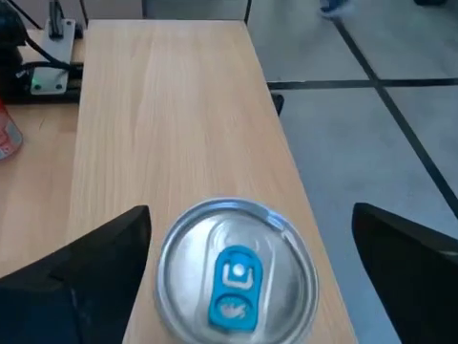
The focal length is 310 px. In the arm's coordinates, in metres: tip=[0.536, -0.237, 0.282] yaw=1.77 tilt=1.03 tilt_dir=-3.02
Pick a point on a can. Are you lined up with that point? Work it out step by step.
Can: at (236, 290)
Going straight down, the gripper lands at: (212, 311)
Offset right in the picture ~ 0.016 m
Offset up in the picture ~ 0.014 m
Picture right, in the arm's axes = (cos(yaw), sin(yaw)) = (cos(1.77), sin(1.77)) = (-0.198, 0.980)
Picture up, in the arm's axes = (-sin(yaw), cos(yaw)) = (-0.980, -0.198)
Move = offset right * picture right + offset up * picture up = 0.016 * (-0.198, 0.980) + 0.014 * (-0.980, -0.198) = (-0.017, 0.013) m
Goal = tip + move = (0.536, -0.237) + (-0.017, 0.013) = (0.519, -0.224) m
Length of the move = sqrt((-0.017)**2 + 0.013**2) = 0.021 m
Lined up (within 0.02 m)? 0.021 >= 0.02, so no
